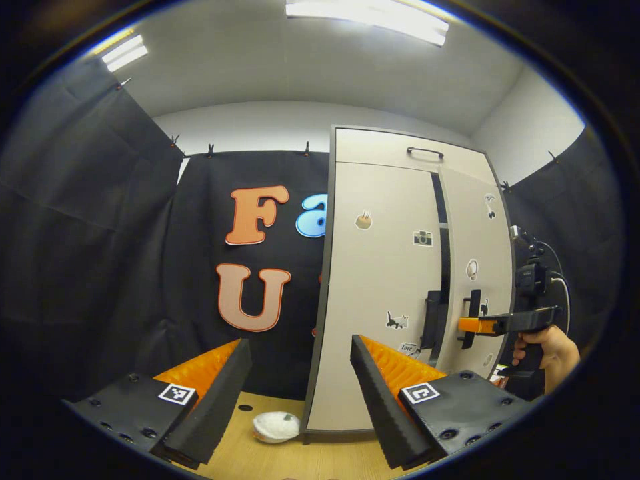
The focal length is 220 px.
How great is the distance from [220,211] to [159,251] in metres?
0.36

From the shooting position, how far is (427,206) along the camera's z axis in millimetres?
460

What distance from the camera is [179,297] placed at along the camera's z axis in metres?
0.74

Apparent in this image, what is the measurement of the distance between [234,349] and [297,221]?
0.84 metres

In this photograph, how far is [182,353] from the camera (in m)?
0.68

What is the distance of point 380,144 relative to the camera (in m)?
0.52

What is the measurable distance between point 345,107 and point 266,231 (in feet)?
6.95

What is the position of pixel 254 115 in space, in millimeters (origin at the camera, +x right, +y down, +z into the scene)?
(-687, -1582, 1916)

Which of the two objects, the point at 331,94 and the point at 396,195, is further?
the point at 331,94

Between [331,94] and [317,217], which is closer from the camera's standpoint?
[317,217]

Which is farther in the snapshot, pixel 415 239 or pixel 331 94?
pixel 331 94

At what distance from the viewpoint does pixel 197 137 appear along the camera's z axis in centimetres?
177.3

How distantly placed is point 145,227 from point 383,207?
85.4 centimetres

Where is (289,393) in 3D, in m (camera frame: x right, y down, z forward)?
(-0.116, 0.811, 0.741)

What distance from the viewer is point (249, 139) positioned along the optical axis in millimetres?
1773

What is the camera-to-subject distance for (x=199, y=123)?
183.0cm

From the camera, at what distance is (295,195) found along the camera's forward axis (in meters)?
0.98

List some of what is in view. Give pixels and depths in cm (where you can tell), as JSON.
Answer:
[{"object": "beige double-door shoe cabinet", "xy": [339, 267], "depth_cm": 42.4}, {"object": "handle", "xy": [425, 153], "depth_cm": 51.7}, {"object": "wooden floor", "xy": [285, 461]}]
